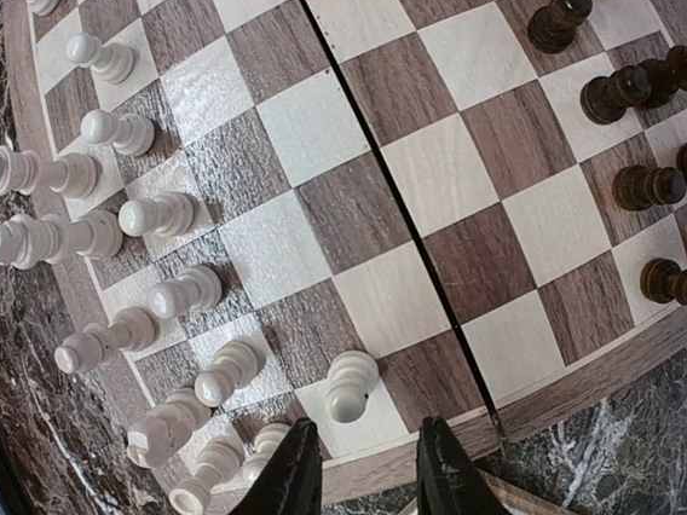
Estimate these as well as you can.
Query: What's the sideways correction so the jaws line up with the brown-checked board located at (392, 297), in cm?
Result: 0.7 centimetres to the right to line up with the brown-checked board located at (392, 297).
Query: What forward advance puts the fingertips level with the brown-checked board located at (392, 297), in cm?
Result: About 4.4 centimetres along the axis.
